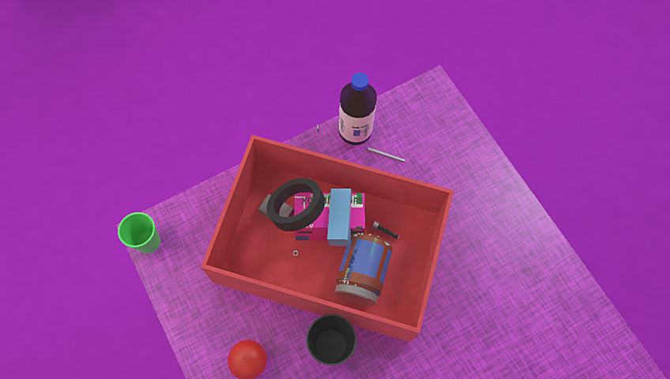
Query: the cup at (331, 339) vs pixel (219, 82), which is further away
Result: Between pixel (219, 82) and the cup at (331, 339), the one that lies farther from the camera is pixel (219, 82).
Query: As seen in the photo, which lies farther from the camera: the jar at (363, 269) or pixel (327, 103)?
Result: Ranking the jar at (363, 269) and pixel (327, 103) by depth, the farther comes out as pixel (327, 103).
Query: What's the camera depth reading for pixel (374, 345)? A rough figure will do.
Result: The scene depth at pixel (374, 345) is 4 feet.
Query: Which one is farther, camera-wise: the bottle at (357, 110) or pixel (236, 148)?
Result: Of the bottle at (357, 110) and pixel (236, 148), the one with the larger depth is pixel (236, 148).
